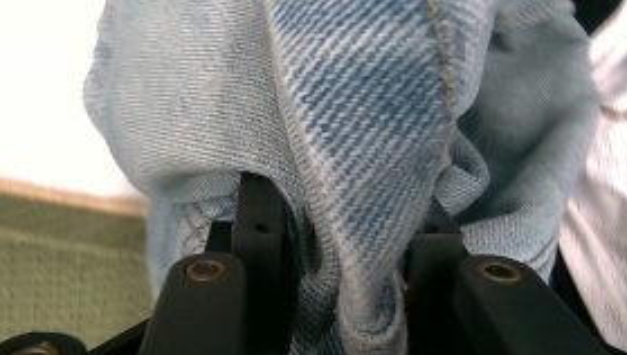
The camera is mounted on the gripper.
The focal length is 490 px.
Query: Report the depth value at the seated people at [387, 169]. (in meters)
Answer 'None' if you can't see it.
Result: None
Query: Can you see the denim? Return a boolean.
Result: true
